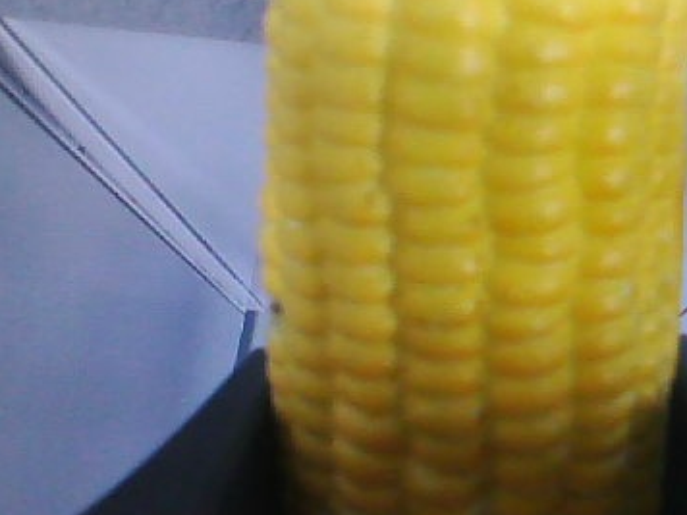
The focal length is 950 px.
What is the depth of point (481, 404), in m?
0.087
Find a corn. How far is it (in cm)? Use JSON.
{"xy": [479, 22], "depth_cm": 8.2}
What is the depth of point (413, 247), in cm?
8.4
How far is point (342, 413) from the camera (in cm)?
9.1
